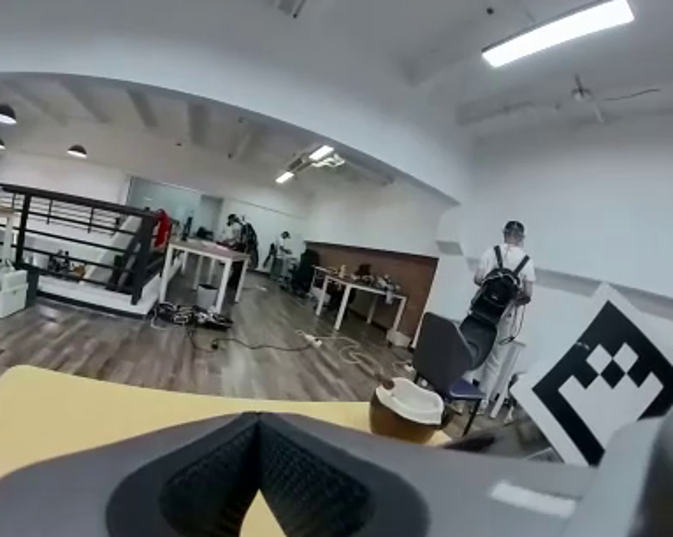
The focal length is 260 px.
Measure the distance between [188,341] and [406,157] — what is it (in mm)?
3141

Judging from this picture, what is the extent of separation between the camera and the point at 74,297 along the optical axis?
1.647 metres

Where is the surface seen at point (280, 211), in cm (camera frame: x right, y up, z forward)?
(-114.5, 121.9, 546.2)

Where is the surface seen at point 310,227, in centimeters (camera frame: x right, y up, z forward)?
(-55.5, 90.9, 580.5)

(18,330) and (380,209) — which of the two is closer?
(18,330)

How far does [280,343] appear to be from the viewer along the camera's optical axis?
2.726 meters

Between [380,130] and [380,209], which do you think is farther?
[380,209]

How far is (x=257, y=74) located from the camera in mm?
2280

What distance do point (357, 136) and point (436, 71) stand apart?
4.248 ft

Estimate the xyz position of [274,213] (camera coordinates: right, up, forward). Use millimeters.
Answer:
(-1248, 1177, 5411)

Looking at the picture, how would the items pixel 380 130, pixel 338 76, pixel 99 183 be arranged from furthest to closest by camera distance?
1. pixel 99 183
2. pixel 380 130
3. pixel 338 76

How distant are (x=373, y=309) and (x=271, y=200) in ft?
9.913

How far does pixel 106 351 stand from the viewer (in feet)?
4.128

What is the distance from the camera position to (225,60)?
211.4 centimetres

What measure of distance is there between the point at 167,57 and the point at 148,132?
303.6 cm

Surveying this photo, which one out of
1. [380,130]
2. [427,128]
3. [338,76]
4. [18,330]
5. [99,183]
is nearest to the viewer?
[18,330]

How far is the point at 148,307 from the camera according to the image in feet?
6.854

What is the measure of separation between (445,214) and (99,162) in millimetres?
6175

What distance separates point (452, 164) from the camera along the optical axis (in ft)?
11.748

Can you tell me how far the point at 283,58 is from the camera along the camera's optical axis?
238.0 centimetres

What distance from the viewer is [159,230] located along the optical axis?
2.364 m

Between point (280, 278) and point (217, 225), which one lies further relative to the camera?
point (280, 278)

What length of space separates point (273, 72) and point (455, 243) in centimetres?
306.7
